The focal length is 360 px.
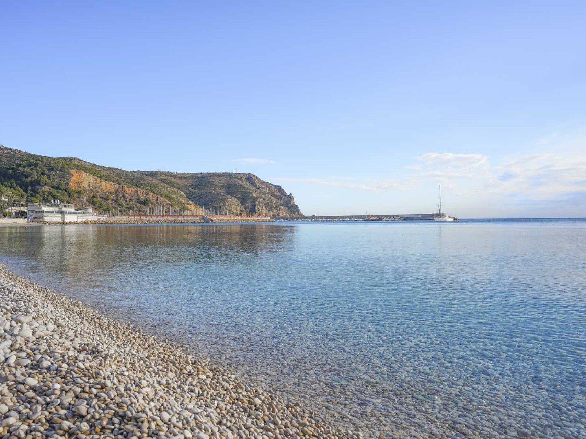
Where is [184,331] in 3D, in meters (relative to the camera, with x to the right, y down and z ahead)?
(-3.56, 3.70, 11.64)

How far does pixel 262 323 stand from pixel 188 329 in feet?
8.39

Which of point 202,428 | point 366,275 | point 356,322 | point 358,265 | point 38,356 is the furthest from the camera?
point 358,265

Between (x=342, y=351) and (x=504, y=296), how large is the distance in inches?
446

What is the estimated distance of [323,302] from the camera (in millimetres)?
15998

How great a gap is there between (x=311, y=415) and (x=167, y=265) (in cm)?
2277

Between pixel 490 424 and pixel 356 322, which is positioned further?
pixel 356 322

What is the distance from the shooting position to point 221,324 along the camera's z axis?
12.5 metres

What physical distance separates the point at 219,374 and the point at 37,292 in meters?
12.1

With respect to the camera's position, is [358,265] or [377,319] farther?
[358,265]

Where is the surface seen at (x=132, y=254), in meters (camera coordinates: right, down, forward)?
(-15.95, 3.54, 34.94)

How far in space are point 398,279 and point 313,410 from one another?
16.4 m

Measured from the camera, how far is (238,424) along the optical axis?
5740mm

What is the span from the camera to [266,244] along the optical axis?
49.7 m

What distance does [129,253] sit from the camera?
117ft

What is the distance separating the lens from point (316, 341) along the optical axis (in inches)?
429

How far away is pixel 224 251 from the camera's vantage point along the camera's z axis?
130 ft

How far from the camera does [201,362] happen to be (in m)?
8.95

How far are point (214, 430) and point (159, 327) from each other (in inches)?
300

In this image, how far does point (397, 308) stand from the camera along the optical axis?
49.4 feet

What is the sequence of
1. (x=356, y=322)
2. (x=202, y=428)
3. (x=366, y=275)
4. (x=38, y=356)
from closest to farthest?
(x=202, y=428), (x=38, y=356), (x=356, y=322), (x=366, y=275)

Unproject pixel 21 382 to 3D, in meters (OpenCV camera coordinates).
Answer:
(-4.24, 2.56, 5.43)

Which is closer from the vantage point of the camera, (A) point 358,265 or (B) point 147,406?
(B) point 147,406
